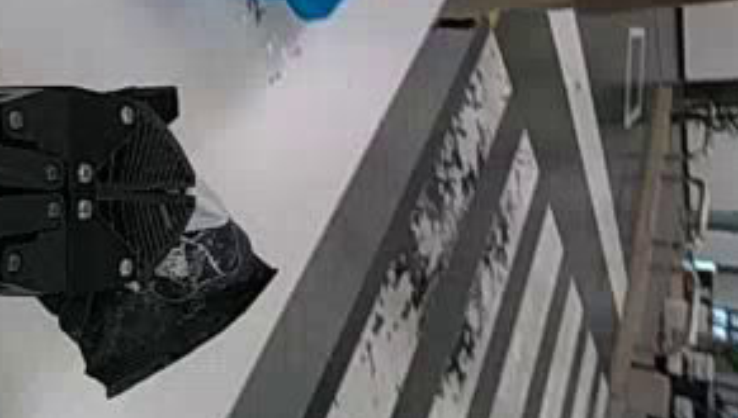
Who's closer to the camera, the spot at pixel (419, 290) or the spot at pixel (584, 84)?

the spot at pixel (419, 290)

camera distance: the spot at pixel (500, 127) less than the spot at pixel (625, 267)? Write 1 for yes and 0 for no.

1

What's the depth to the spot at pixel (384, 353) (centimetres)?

209 centimetres

